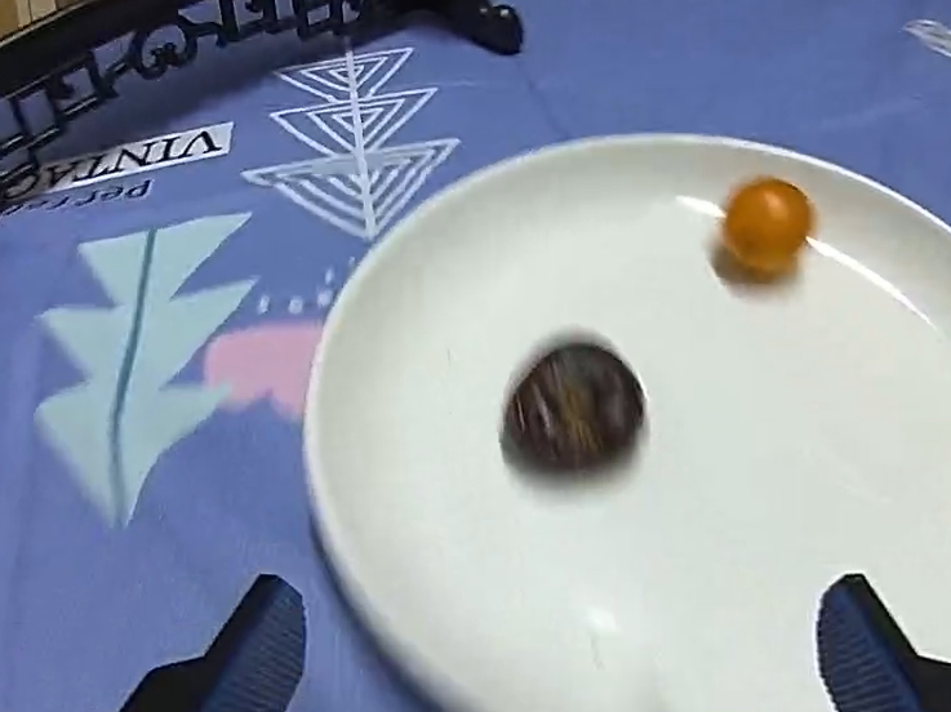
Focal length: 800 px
Query: If you moved each item into the custom-cut foam slot meant for the other, which would drop in easily, the round orange at (767, 223) or the white plate at (881, 415)?
Result: the round orange
Query: To put the round orange at (767, 223) dead centre, is aiming the camera a bit more to the left the correct fix?
Result: no
